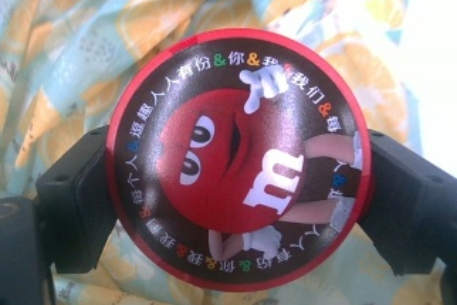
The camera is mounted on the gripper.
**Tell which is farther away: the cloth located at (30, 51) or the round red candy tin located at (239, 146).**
The cloth.

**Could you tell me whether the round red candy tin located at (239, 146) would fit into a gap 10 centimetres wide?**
Yes.

